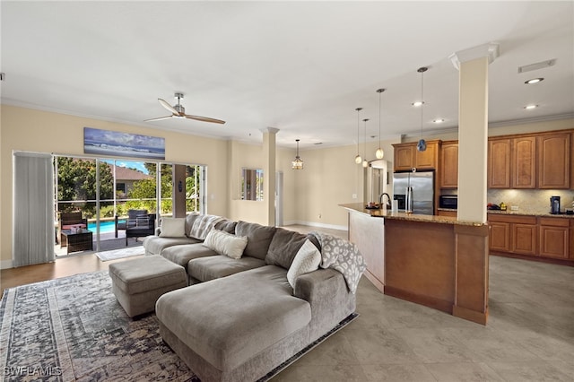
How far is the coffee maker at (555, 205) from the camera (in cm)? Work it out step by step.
Opposite edges: (555, 195), (555, 214)
True size ≈ 35.0 cm
Size in pixels = 214 - 195 = 19 px
Focal length ≈ 260 px
Distance from the camera = focal length * true size / size in pixels = 260 * 35.0 / 19 = 478.9 cm
